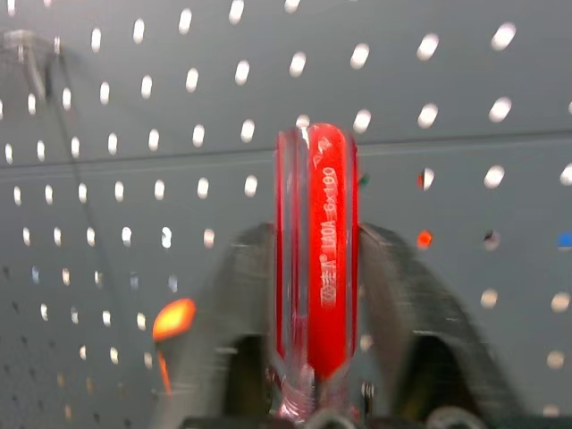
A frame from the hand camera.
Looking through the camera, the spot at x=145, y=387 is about 20 centimeters away.
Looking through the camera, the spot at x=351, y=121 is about 14 centimeters away.
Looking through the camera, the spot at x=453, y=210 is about 14 centimeters away.
